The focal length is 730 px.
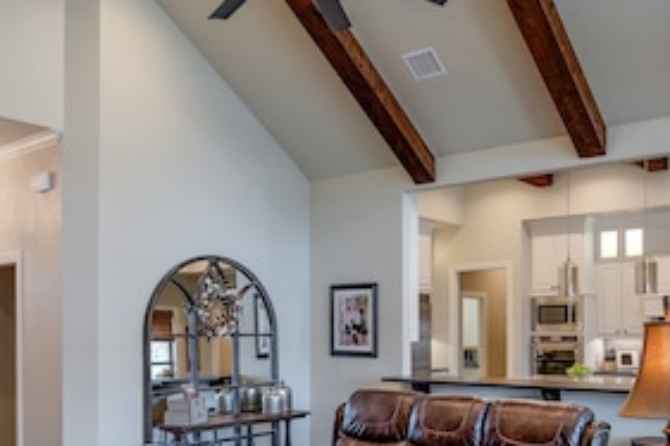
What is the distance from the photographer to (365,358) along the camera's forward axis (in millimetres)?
6611

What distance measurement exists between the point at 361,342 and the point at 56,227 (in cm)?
269

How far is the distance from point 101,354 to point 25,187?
5.03 feet

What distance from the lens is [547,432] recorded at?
152 inches

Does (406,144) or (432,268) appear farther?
(432,268)

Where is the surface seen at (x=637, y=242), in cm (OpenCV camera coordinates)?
(348, 22, 807)

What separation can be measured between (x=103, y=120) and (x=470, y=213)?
4.80 metres

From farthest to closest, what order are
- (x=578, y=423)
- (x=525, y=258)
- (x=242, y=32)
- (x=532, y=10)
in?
(x=525, y=258), (x=242, y=32), (x=532, y=10), (x=578, y=423)

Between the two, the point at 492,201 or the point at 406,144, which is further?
the point at 492,201

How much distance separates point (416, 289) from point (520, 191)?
2651mm

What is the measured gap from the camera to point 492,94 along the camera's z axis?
18.5ft

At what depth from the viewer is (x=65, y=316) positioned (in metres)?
5.54

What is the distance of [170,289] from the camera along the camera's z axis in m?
5.98

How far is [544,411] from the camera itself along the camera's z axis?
3993mm

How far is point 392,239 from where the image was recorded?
6.63 metres

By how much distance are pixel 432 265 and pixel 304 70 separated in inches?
150

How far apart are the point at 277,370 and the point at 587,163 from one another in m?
3.26

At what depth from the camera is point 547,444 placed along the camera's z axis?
3.84m

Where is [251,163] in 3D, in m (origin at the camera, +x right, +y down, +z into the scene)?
(-0.71, -0.50, 6.77)

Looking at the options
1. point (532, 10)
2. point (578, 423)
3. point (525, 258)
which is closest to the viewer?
point (578, 423)

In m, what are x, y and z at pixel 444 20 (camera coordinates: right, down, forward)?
(0.79, -1.40, 5.28)

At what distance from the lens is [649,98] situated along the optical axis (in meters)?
5.16
